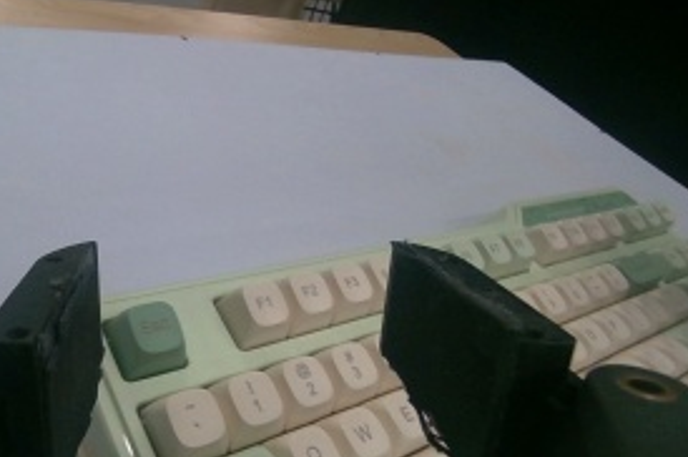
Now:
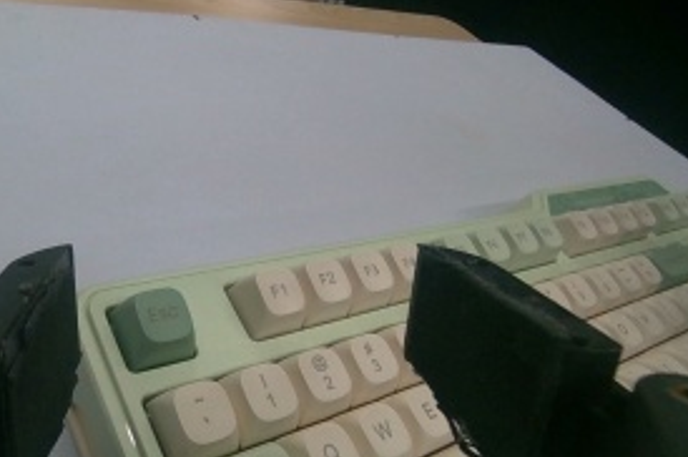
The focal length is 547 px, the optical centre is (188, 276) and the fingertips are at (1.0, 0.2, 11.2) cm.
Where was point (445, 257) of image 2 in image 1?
[416, 254]
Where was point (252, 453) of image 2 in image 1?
[241, 455]
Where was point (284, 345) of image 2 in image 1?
[270, 354]
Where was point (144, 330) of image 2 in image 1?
[137, 341]
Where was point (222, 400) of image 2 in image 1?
[211, 406]
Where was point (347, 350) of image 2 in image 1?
[329, 357]
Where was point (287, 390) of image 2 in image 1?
[272, 396]
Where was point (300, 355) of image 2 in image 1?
[285, 362]
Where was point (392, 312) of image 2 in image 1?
[371, 322]
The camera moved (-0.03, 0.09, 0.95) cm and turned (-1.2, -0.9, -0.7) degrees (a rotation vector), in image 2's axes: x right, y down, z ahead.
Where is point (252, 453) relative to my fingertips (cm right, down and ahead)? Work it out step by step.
Same point in image 1: (241, 455)
Lens distortion: small, but the shift is too small to rely on once the turn is undone
Estimated depth ≈ 12.7 cm
Right of the camera = (x − centre x) × depth ÷ focal length = (252 − 188) × 12.7 ÷ 547 = 1.5 cm
Down from the camera = (y − centre y) × depth ÷ focal length = (453 − 276) × 12.7 ÷ 547 = 4.1 cm
Offset = (right, down, depth) − fingertips = (1.5, 4.1, 12.7) − (1.0, 0.2, 11.2) = (0.5, 3.9, 1.5) cm
Between the fingers? no
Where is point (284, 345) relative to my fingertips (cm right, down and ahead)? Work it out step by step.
Same point in image 1: (270, 354)
Lens distortion: small
Corrected for the turn = (270, 354) rotated by (1.2, 0.9, 0.7) degrees = (278, 344)
Parallax in x = 278 − 284 = -6 px, too small to triangulate
Estimated depth ≈ 15.6 cm
Right of the camera = (x − centre x) × depth ÷ focal length = (284 − 188) × 15.6 ÷ 547 = 2.7 cm
Down from the camera = (y − centre y) × depth ÷ focal length = (345 − 276) × 15.6 ÷ 547 = 2.0 cm
Offset = (right, down, depth) − fingertips = (2.7, 2.0, 15.6) − (1.0, 0.2, 11.2) = (1.7, 1.8, 4.4) cm
Between the fingers? no
